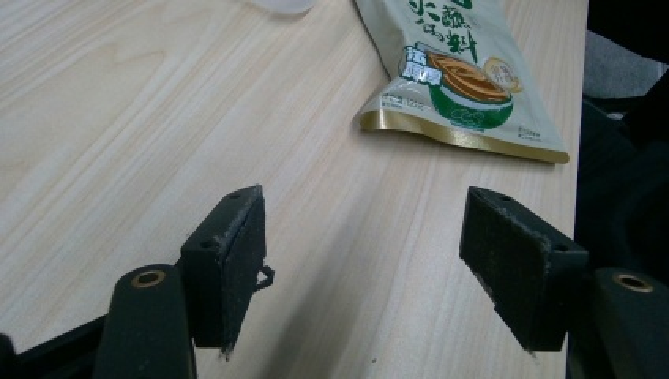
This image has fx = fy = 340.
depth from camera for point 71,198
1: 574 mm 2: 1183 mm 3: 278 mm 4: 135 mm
4: 135 mm
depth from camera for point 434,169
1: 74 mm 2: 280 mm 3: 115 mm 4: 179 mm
4: 179 mm
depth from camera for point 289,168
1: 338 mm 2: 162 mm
2: 162 mm
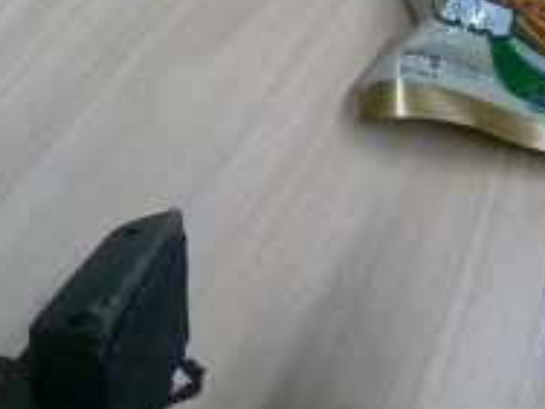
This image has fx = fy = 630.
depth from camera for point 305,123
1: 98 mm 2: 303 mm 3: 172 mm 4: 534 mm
3: 172 mm
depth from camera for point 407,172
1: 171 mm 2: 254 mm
1: 171 mm
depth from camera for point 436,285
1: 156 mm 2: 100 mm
1: 156 mm
